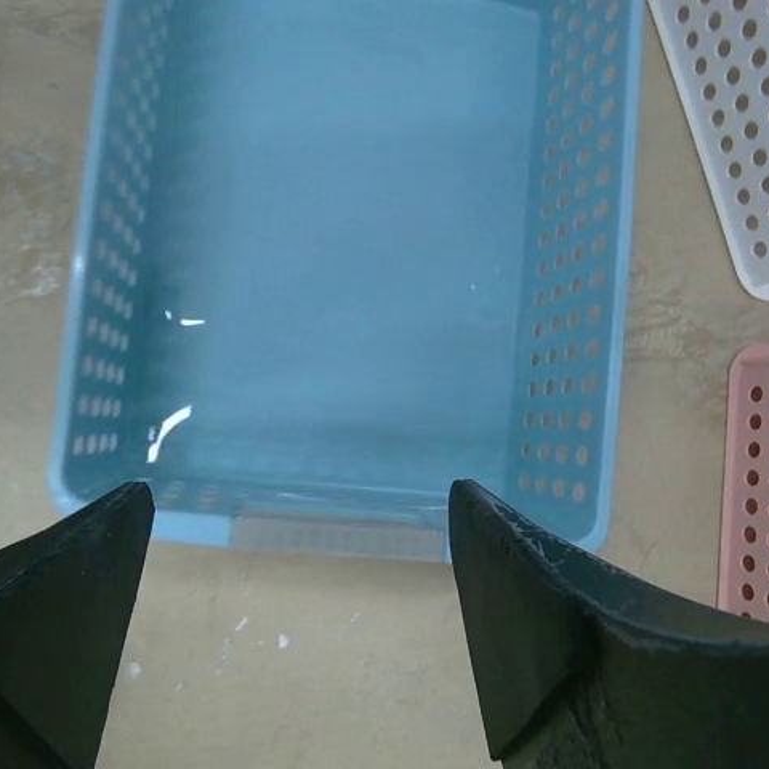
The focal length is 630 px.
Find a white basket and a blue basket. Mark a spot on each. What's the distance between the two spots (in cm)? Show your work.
White basket: pixel (753, 63), depth: about 30.5 cm
Blue basket: pixel (348, 292), depth: about 31.7 cm
Gap in the image plane: about 23.0 cm
Depth gap = 31.7 - 30.5 = 1.2 cm
Total distance = sqrt(gap in the image plane^2 + depth gap^2) = sqrt(23.0^2 + 1.2^2) = 23.0 cm
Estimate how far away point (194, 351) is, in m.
0.31
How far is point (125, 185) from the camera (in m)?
0.26
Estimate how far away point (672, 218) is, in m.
0.34
